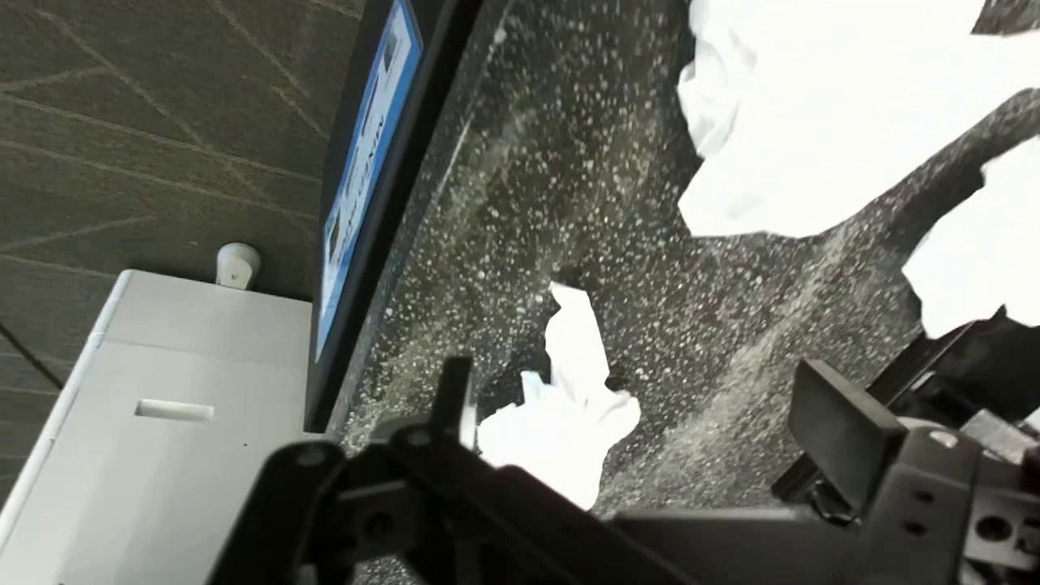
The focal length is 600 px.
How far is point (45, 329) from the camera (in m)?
1.161
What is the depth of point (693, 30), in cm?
19.8
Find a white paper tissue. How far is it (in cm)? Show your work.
Position in the image: (868, 84)
Opposite edges: (687, 118), (980, 118)
Apparent size = 980 - 687 = 293 px
Actual size ~ 10.1 cm
Distance from the camera = focal length * actual size / apparent size = 600 * 10.1 / 293 = 20.7 cm
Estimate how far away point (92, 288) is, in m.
1.138
